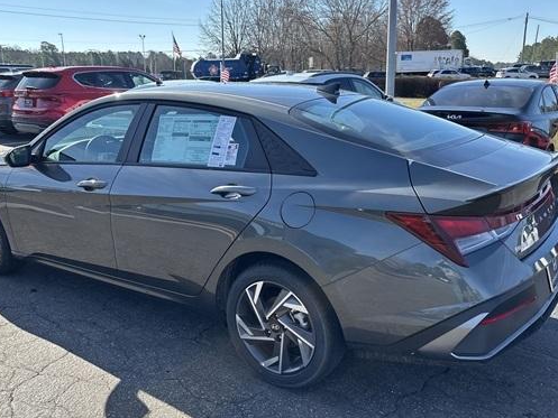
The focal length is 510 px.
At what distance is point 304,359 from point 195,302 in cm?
78

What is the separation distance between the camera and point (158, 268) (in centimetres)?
316

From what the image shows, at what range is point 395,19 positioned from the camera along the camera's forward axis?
12420mm

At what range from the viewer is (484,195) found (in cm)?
229

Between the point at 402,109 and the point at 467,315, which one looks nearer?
the point at 467,315

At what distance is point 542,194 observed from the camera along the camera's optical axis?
279 cm

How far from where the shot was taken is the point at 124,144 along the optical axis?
331 centimetres

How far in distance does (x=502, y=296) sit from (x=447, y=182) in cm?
57

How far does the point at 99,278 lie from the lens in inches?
139

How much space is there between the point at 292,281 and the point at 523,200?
1.20 metres

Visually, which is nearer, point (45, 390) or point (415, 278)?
point (415, 278)

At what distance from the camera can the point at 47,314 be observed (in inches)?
145

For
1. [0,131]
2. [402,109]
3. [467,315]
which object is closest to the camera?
[467,315]

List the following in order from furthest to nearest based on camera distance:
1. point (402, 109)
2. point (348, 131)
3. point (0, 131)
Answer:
point (0, 131) → point (402, 109) → point (348, 131)

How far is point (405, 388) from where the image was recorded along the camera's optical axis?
2.80m

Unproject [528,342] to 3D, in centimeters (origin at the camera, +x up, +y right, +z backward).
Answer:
(-85, 158, -324)

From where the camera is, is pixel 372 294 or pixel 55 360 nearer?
pixel 372 294

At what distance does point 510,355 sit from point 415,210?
55.6 inches

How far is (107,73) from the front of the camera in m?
11.7

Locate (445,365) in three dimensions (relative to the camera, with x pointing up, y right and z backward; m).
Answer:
(-0.74, 0.78, -2.39)

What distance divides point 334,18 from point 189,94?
54.0 meters

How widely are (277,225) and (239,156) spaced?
52 centimetres

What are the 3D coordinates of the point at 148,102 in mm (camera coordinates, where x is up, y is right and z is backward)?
(680, -832, -3259)
